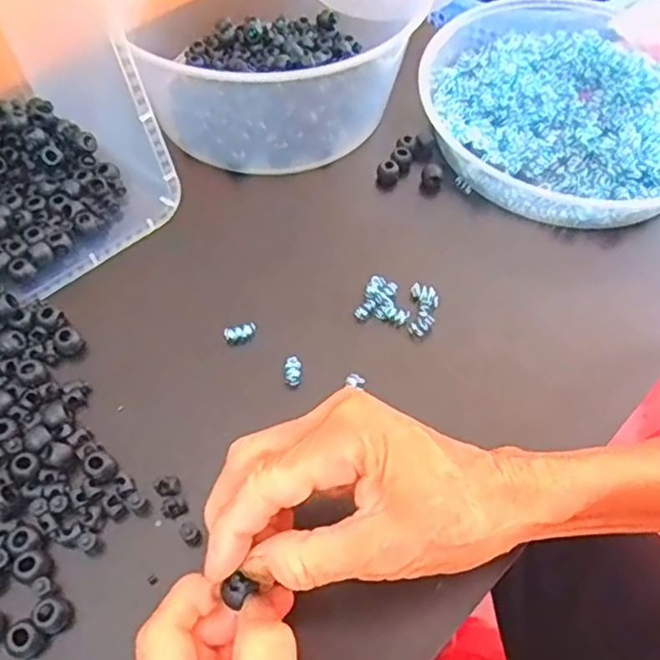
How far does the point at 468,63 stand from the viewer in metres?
0.49

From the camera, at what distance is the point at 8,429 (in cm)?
32.5

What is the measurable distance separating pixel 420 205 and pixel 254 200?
0.12 meters

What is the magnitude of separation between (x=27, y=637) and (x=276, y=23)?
0.48 metres

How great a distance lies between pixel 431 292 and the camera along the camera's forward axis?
0.38 metres

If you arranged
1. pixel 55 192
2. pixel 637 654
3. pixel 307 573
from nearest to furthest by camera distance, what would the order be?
1. pixel 307 573
2. pixel 55 192
3. pixel 637 654

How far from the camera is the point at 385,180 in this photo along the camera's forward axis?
1.441 ft

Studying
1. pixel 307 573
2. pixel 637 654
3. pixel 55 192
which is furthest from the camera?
pixel 637 654

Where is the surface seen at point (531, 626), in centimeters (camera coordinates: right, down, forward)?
(16.1, 23.6, 48.4)

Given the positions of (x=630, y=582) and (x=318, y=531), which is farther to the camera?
(x=630, y=582)

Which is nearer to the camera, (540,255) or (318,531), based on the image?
(318,531)

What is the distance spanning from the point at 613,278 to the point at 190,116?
0.32 metres

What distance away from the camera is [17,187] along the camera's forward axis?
414mm

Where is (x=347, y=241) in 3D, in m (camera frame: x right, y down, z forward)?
(0.013, -0.065, 0.447)

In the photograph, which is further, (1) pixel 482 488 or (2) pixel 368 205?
(2) pixel 368 205

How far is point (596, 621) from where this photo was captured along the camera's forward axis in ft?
1.53

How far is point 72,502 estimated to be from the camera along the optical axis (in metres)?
0.31

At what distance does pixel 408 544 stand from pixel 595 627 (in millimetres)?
331

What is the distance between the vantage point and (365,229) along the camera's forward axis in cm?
44.7

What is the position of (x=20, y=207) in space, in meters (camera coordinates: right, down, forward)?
(-0.204, -0.081, 0.400)

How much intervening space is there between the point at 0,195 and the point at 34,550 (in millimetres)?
241

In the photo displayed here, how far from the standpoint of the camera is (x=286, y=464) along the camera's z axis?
22.9 cm

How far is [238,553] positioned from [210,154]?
29.6cm
